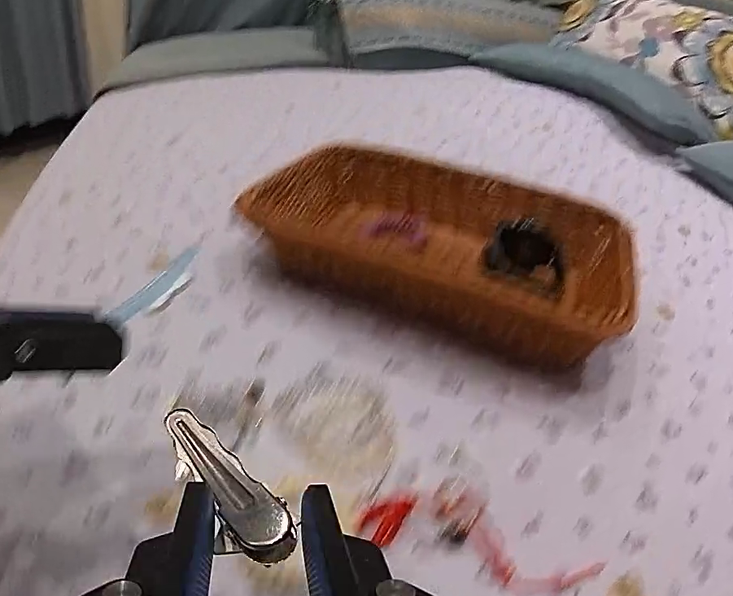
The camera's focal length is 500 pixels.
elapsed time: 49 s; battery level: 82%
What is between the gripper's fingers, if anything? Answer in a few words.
a silver metal clip
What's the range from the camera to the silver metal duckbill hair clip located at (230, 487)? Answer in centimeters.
12.1
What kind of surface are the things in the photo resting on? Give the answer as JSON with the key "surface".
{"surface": "bed with a pale patterned sheet"}
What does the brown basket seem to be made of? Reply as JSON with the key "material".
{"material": "wicker"}
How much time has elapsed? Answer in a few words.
49 s
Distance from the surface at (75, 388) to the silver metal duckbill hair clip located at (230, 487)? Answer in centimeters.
19.4
